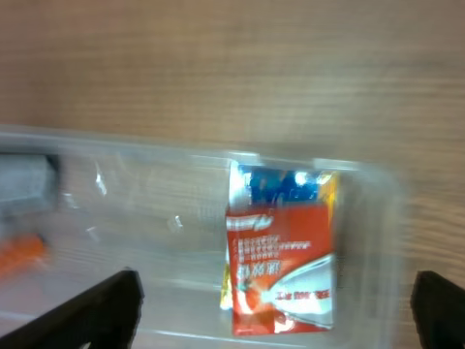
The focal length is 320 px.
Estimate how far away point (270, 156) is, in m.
0.276
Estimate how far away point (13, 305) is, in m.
0.292
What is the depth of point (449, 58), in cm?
26.4
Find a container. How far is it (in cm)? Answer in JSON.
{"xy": [136, 219], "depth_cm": 28.4}
